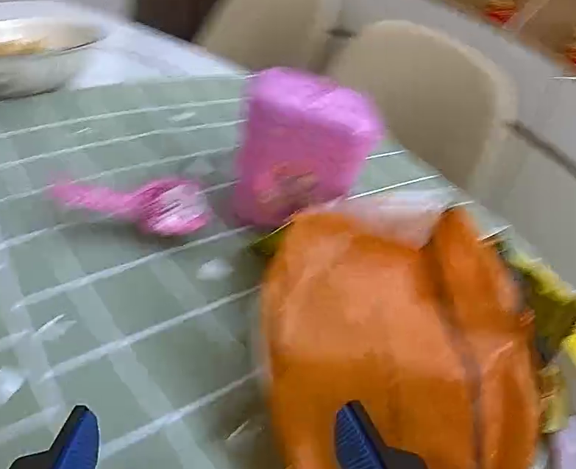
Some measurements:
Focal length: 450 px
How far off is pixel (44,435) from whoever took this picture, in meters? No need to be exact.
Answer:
0.15 m
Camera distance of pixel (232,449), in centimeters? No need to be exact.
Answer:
17 cm
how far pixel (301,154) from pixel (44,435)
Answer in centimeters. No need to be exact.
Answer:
20 cm
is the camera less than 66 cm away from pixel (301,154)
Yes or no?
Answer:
yes
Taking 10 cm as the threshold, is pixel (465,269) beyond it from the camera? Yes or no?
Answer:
yes
